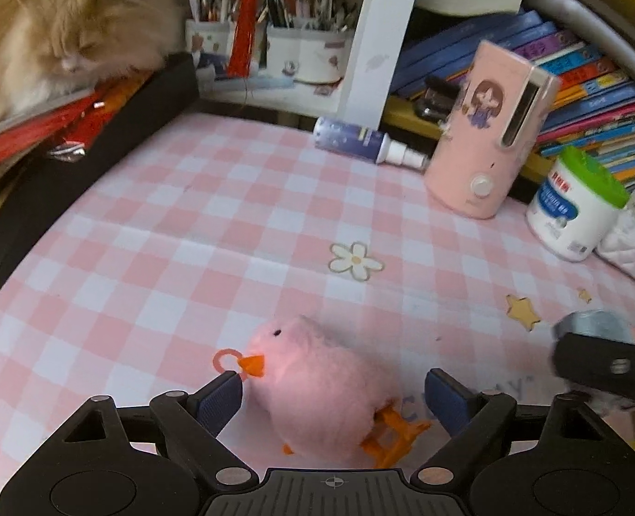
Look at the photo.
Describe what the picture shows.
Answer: A black gripper is positioned around a fluffy pink toy chick on a pink checked surface, with containers, books and part of a furry animal or plush in the background.
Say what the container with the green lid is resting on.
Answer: The container with the green lid is resting on the pink and white checked surface.
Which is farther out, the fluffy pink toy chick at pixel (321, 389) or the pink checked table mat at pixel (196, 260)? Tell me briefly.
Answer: The pink checked table mat, it's more distant.
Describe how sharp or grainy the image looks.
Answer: The image is slightly soft and grainy, but the main objects are still clear.
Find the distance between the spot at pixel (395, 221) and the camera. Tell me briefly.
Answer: Around 11.2 in.
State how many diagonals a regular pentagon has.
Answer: A regular pentagon has five diagonals.
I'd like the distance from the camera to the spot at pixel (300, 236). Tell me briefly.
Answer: It's about 9.9 in away.
